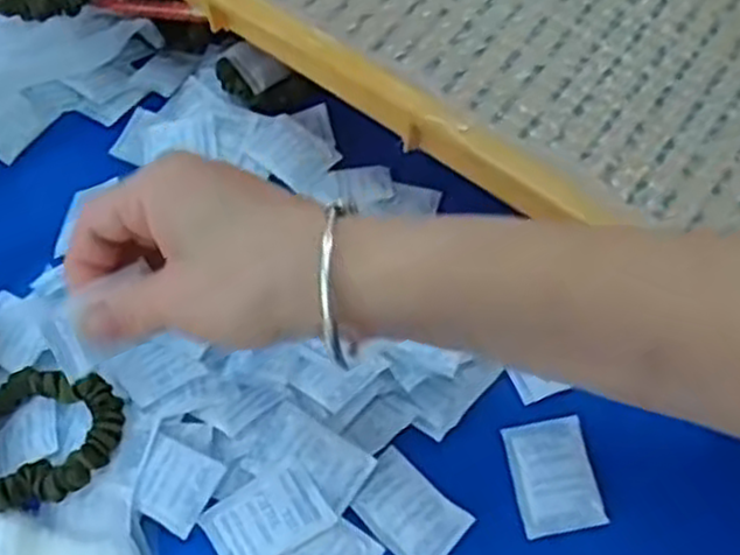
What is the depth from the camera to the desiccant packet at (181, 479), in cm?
35.8
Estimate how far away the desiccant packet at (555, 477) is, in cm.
35.4
